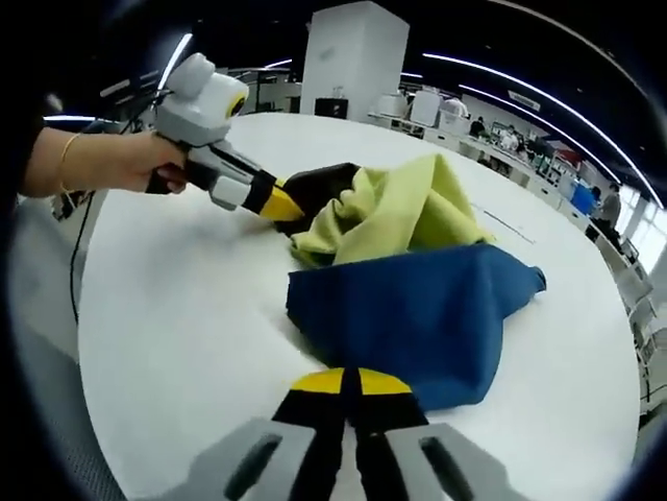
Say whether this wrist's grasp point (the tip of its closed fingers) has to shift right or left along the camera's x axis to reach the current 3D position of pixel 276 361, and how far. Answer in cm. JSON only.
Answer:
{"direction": "left", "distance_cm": 5.2}

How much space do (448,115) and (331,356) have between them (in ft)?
7.889

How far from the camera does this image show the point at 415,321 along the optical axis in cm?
10.8

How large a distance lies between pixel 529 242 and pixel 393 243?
343mm

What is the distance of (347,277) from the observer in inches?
4.64

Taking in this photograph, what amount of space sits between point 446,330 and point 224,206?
0.199 meters

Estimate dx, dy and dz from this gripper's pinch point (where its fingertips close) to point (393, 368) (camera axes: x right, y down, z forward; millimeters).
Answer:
(15, 0, -18)

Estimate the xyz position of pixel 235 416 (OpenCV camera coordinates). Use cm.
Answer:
(-6.0, 8.1, 8.7)

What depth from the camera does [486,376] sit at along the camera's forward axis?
94mm

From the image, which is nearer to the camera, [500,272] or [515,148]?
[500,272]

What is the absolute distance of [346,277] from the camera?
0.118 metres

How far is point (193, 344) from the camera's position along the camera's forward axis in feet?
0.368

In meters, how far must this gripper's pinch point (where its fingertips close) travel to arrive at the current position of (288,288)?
0.066

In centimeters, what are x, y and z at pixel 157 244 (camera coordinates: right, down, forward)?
(-20.5, -2.4, 17.5)

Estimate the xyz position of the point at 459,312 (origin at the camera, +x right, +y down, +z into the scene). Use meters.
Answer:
(0.060, 0.024, 0.104)

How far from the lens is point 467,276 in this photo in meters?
0.105

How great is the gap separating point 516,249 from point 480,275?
239mm

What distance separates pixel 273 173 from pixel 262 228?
163 mm

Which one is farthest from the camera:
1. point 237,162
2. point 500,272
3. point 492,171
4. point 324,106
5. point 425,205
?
point 324,106

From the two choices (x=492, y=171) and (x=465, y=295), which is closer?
(x=465, y=295)

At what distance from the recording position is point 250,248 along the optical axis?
18.5 centimetres

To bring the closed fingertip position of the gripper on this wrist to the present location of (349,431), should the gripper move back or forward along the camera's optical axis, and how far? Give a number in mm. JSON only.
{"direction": "back", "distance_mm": 38}

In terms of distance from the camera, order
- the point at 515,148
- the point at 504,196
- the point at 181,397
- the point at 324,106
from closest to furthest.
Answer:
the point at 181,397 → the point at 504,196 → the point at 324,106 → the point at 515,148

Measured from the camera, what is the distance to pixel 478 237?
0.404 feet

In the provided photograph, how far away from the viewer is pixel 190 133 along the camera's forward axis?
0.116 meters

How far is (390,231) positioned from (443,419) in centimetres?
11.8

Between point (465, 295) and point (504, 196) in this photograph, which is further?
point (504, 196)
